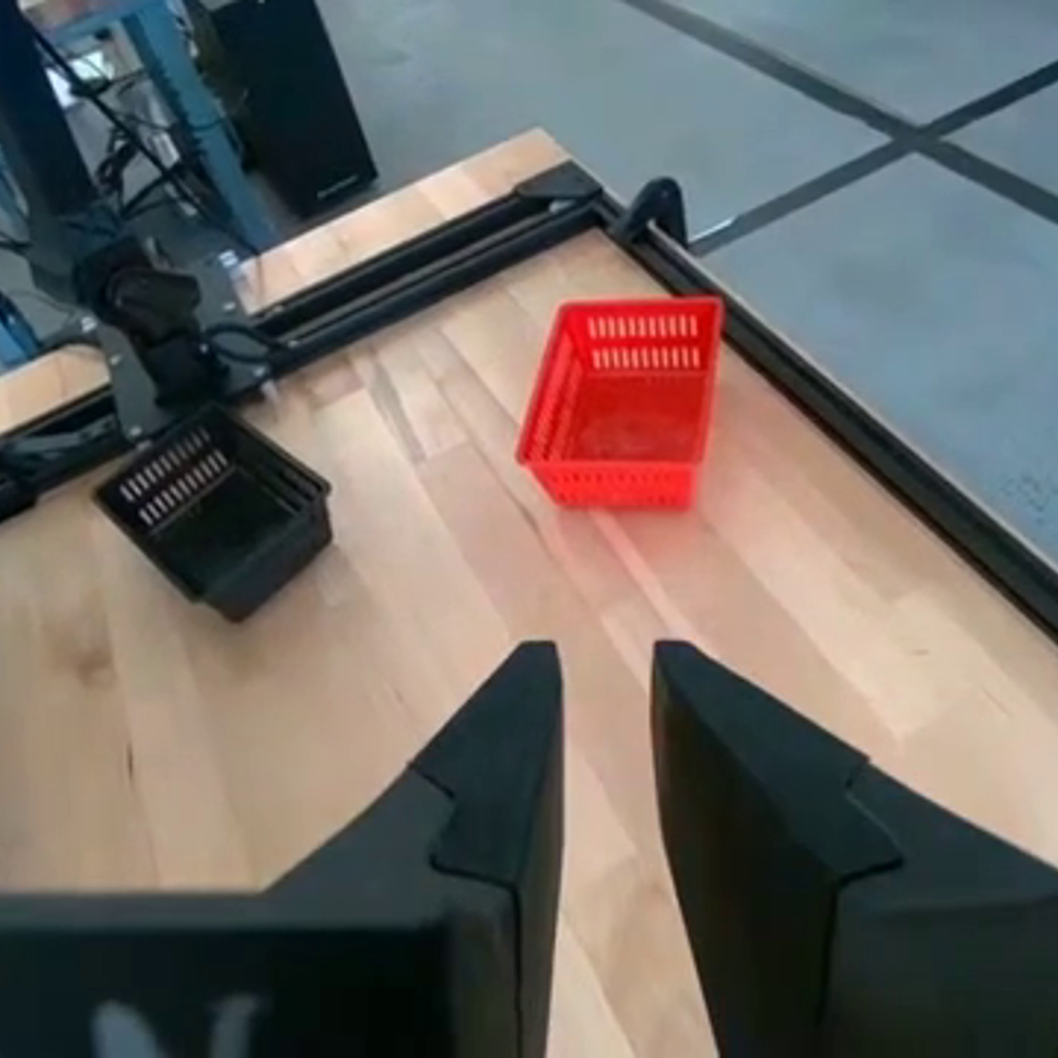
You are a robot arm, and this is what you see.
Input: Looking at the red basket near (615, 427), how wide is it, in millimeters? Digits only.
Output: 121
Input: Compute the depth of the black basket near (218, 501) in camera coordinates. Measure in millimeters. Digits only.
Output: 697
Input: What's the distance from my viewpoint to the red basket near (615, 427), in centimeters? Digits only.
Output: 66.0
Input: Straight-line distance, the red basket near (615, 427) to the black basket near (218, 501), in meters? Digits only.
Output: 0.293
